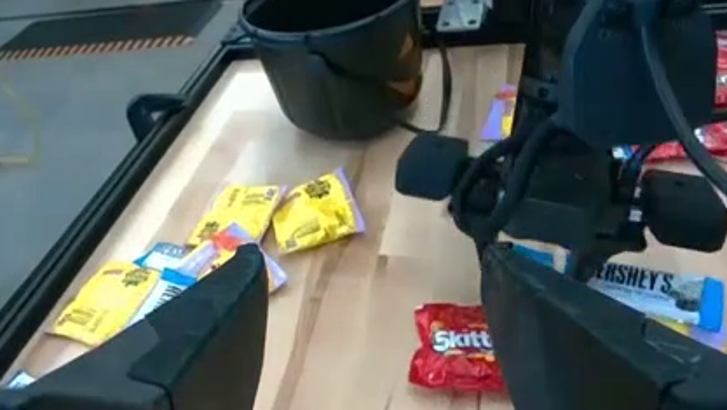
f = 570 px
* **farther-by the surface at (65, 116) vs the surface at (684, 287):** 213.6 centimetres
* **farther-by the surface at (389, 88) vs the surface at (482, 191):** 17.3 centimetres
* **farther-by the surface at (140, 2) vs the surface at (135, 175):** 281.4 centimetres
* **distance from the surface at (482, 191) to the surface at (65, 116):** 264.4 centimetres
